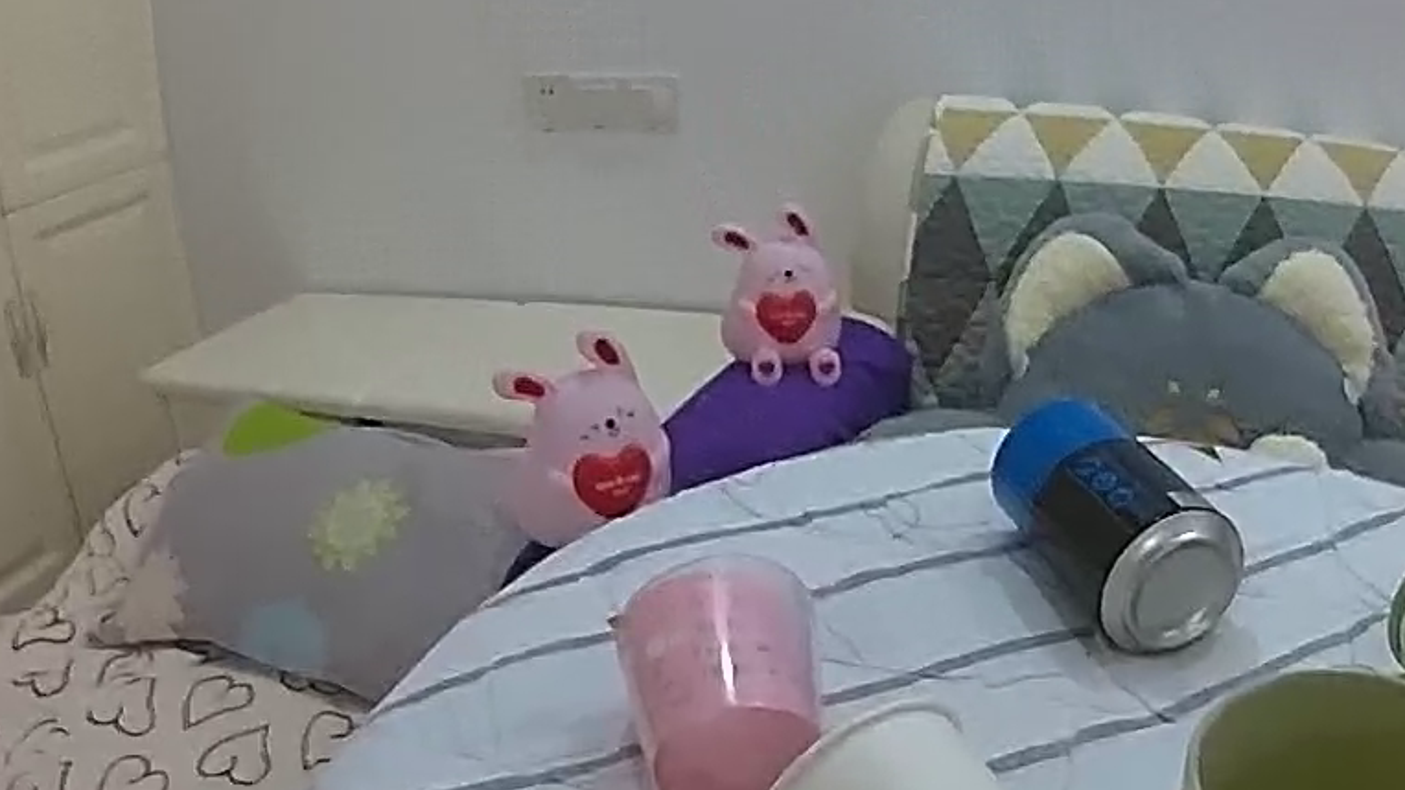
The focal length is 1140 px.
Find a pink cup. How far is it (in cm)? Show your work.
Pixel: (722, 671)
Edges: (634, 712), (817, 672)
Size in the image = sqrt((817 - 634)^2 + (712 - 672)^2) = 187 px
True size ≈ 5.8 cm
Depth = focal length * true size / size in the image = 1140 * 5.8 / 187 = 35.4 cm
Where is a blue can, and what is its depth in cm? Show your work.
Pixel: (1142, 546)
Edges: (1063, 577), (1170, 470)
Size in the image = sqrt((1170 - 1063)^2 + (577 - 470)^2) = 151 px
True size ≈ 5.9 cm
Depth = focal length * true size / size in the image = 1140 * 5.9 / 151 = 44.5 cm
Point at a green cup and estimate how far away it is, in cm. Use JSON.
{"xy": [1326, 761], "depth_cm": 25.1}
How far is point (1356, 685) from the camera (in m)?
0.246
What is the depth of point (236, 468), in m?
1.224
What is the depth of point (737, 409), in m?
1.007
